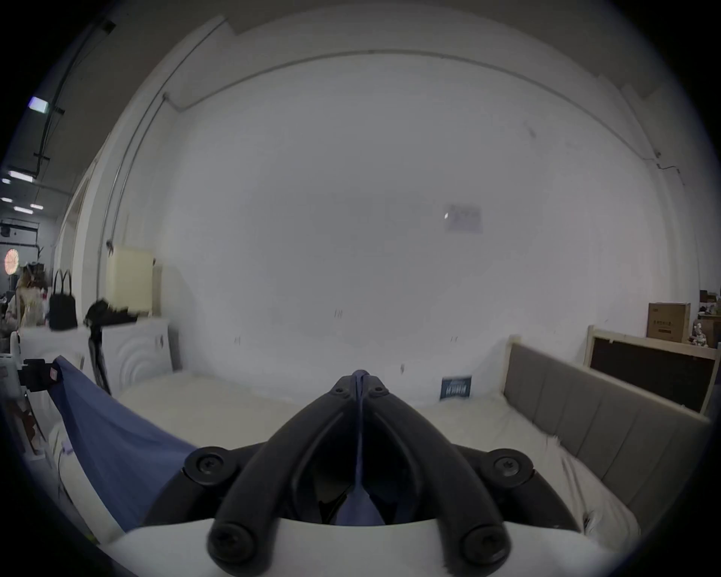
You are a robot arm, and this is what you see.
Relative to the camera, the spot at pixel (223, 203) sits at a depth of one hundred twenty centimetres.
The spot at pixel (496, 266) sits one hundred three centimetres from the camera.
The spot at pixel (181, 272) has a depth from the camera of one hundred twenty-four centimetres.
